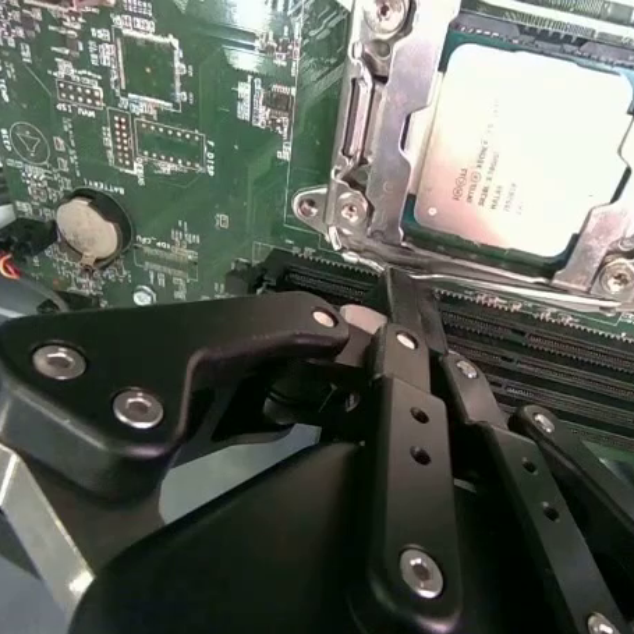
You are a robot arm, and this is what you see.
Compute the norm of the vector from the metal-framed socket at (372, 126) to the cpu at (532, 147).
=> about 3.7 centimetres
